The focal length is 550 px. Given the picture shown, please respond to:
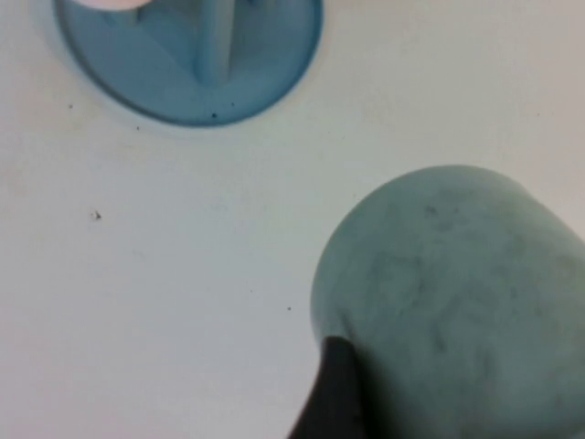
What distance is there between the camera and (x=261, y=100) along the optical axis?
0.403 metres

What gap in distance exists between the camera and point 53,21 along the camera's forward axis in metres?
0.389

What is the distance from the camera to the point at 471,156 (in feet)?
1.398

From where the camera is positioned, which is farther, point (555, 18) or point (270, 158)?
point (555, 18)

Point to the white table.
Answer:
[164, 273]

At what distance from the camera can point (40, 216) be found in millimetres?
363

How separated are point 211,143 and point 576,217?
28.7 centimetres

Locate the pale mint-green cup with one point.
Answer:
[457, 293]

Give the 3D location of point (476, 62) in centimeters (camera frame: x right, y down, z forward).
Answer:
(15.2, -13.8, 44.4)

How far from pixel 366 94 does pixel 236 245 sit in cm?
15.5

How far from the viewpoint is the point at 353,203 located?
0.403m

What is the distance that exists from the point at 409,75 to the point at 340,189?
0.111 metres

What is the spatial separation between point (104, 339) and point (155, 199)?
98mm

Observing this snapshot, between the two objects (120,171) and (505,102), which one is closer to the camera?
(120,171)

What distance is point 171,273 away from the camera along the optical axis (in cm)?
37.0

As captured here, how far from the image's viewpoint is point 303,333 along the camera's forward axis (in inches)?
14.85

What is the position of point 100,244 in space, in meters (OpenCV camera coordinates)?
(-0.124, 0.007, 0.366)

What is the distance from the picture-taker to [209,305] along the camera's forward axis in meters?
0.370
